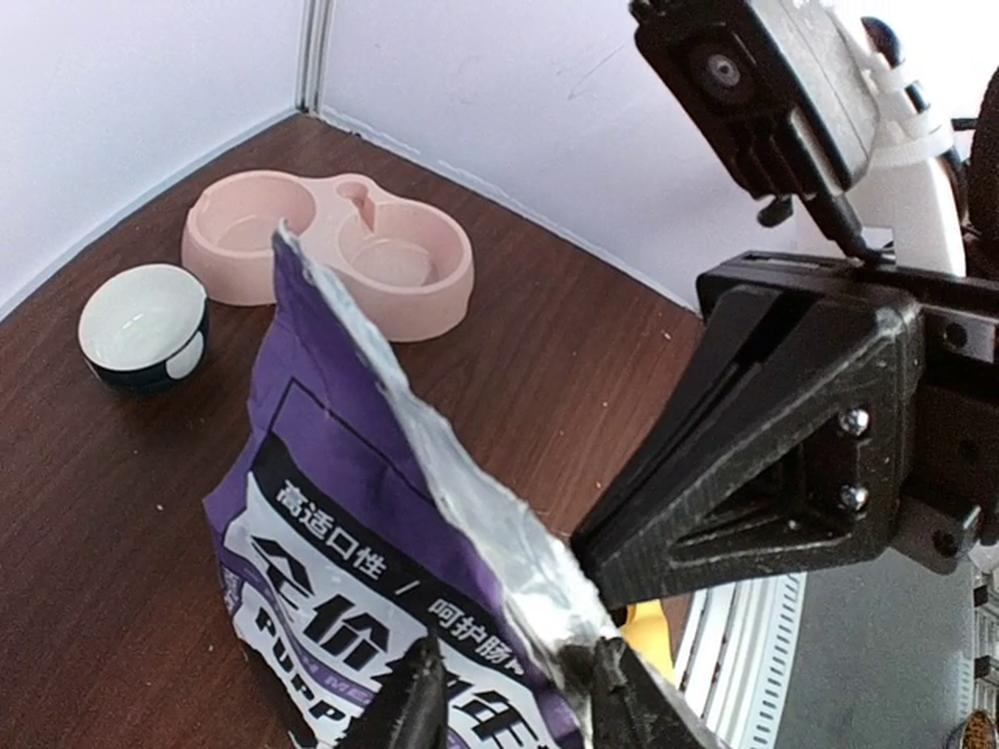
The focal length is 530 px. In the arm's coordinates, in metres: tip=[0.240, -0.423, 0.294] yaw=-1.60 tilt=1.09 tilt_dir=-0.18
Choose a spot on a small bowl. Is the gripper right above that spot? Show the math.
Small bowl: at (144, 323)
Where the gripper would land: (518, 663)
Error right in the picture ≈ -0.271 m
Error up in the picture ≈ 0.257 m
Picture right, in the arm's axes = (cos(yaw), sin(yaw)) = (cos(-1.60), sin(-1.60)) = (-0.029, -1.000)
Picture up, in the arm's axes = (-sin(yaw), cos(yaw)) = (1.000, -0.029)
Move = error right × picture right + error up × picture up = -0.271 × (-0.029, -1.000) + 0.257 × (1.000, -0.029) = (0.265, 0.264) m
Goal = tip + move = (0.240, -0.423) + (0.265, 0.264) = (0.505, -0.159) m
Length of the move = √(0.265² + 0.264²) = 0.374 m
Lined up (within 0.02 m)? 0.374 ≥ 0.02, so no
